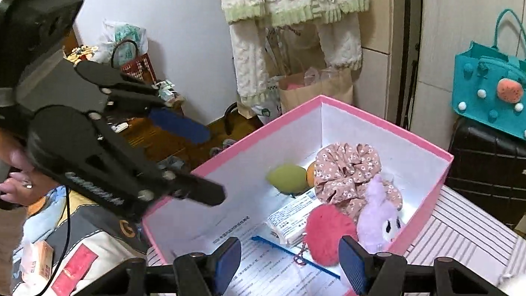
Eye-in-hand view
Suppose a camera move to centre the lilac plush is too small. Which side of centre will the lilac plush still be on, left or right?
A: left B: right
B
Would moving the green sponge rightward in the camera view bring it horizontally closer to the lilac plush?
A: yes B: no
A
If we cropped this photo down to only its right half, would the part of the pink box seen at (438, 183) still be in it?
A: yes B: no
A
